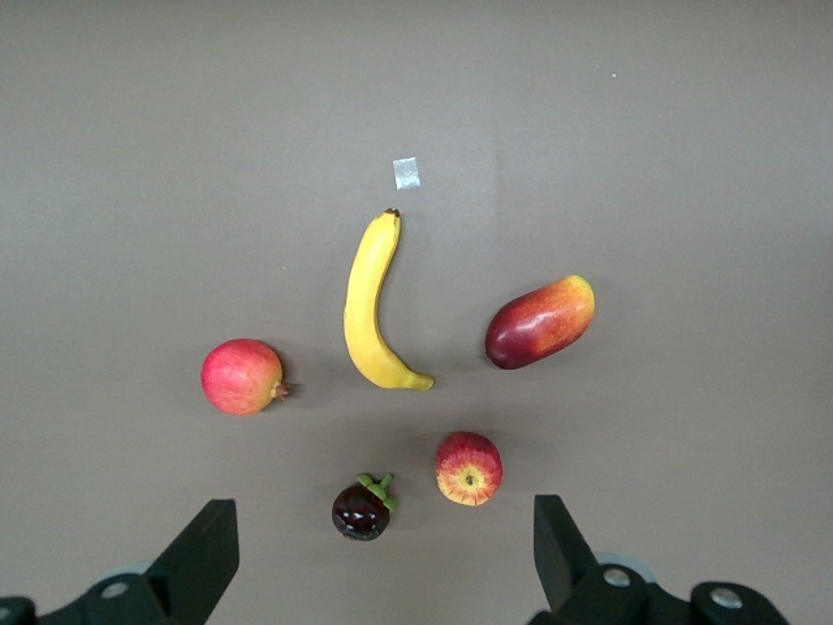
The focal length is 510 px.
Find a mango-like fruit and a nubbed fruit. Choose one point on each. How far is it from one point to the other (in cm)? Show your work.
Mango-like fruit: pixel (538, 322), depth ≈ 47.7 cm
Nubbed fruit: pixel (242, 378), depth ≈ 48.5 cm
Gap in the image plane ≈ 28.7 cm
Depth gap = 48.5 − 47.7 = 0.8 cm
Straight-line distance = √(gap in the image plane² + depth gap²) = √(28.7² + 0.8²) = 28.7 cm
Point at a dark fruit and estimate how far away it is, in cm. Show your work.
Location: (359, 509)
Edge pixels: (363, 474), (363, 541)
Span in pixels = 541 − 474 = 67 px
Actual span ≈ 6.6 cm
Depth = focal length × actual span ÷ span in pixels = 510 × 6.6 ÷ 67 = 50.2 cm
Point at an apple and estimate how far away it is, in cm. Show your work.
Location: (469, 466)
Edge pixels: (469, 432), (469, 505)
Span in pixels = 505 − 432 = 73 px
Actual span ≈ 7.2 cm
Depth = focal length × actual span ÷ span in pixels = 510 × 7.2 ÷ 73 = 50.3 cm
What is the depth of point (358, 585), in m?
0.584
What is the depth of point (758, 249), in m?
0.515
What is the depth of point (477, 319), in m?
0.535
